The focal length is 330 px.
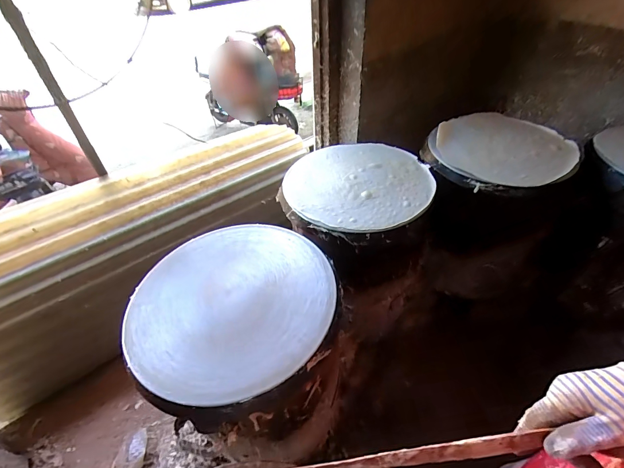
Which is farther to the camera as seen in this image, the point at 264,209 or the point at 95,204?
the point at 264,209

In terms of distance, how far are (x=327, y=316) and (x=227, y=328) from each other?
0.557 ft

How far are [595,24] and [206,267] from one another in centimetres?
149.6

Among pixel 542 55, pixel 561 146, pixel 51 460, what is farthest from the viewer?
pixel 542 55

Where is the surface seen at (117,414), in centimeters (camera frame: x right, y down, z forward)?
(-72.3, 67.4, 122.9)

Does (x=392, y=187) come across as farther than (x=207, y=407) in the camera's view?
Yes

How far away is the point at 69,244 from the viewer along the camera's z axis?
3.854 feet

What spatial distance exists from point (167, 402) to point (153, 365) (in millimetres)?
65

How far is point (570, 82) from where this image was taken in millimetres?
1223

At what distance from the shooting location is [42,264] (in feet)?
3.76

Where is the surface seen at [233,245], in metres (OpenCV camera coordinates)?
(-0.165, 0.024, 0.697)

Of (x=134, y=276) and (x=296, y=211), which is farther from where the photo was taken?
(x=134, y=276)

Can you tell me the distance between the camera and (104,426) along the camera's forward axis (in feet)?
3.94

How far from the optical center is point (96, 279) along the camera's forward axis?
1.19 metres

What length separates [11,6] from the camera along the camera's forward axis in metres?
0.96

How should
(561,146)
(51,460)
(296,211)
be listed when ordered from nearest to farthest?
(296,211) → (561,146) → (51,460)

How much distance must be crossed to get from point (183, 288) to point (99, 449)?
38.35 inches

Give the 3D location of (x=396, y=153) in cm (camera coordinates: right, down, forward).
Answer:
(23.2, -22.1, 91.3)

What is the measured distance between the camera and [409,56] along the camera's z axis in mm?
1130

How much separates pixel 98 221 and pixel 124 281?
0.803ft

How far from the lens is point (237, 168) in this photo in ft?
4.65

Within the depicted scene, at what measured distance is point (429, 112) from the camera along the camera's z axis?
1.32 meters

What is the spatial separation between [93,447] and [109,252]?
683 millimetres
